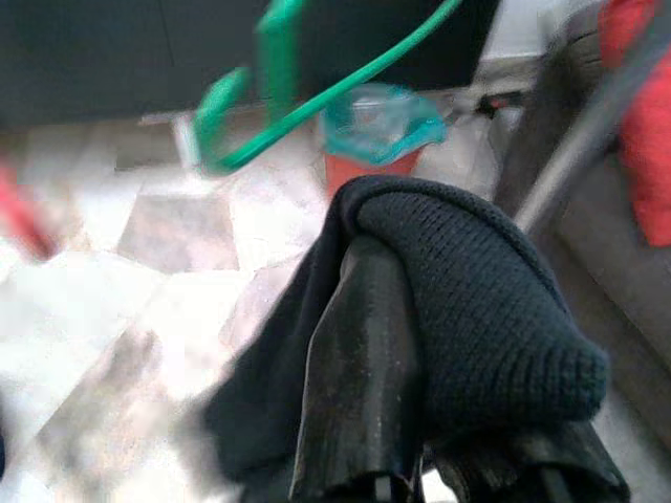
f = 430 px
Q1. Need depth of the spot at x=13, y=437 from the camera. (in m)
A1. 0.684 m

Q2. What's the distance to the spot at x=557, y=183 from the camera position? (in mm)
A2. 377 mm

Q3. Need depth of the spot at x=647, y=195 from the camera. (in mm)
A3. 539 mm

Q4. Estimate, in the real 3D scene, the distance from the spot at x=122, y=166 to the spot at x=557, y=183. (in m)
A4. 1.086 m

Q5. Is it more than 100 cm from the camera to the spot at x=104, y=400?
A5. nope

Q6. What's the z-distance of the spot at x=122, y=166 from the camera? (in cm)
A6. 112.6 cm

